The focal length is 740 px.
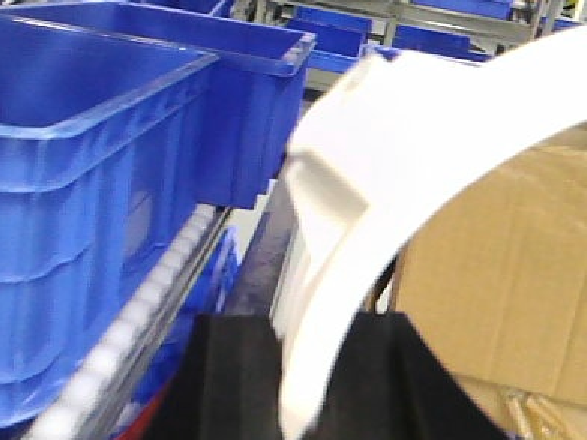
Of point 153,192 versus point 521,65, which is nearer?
point 521,65

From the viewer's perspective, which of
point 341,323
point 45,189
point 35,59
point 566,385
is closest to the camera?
point 341,323

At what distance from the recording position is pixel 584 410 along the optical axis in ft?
1.546

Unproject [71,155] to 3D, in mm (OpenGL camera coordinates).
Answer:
(-116, 34, -389)

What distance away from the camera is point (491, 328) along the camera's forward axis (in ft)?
1.503

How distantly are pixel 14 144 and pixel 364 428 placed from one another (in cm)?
30.5

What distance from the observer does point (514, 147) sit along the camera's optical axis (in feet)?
0.338

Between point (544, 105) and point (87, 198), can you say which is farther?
point (87, 198)

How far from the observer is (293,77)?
792mm

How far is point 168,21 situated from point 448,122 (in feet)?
2.962

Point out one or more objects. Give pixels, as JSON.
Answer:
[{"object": "like white band", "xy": [419, 146]}]

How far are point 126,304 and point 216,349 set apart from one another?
489 millimetres

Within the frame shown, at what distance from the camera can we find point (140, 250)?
0.599 meters

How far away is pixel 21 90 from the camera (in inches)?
30.68

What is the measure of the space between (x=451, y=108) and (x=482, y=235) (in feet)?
1.137

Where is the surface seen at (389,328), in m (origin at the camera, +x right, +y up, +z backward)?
(0.014, -0.016, -0.109)

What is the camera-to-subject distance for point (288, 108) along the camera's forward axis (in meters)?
0.801

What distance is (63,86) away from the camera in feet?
2.538
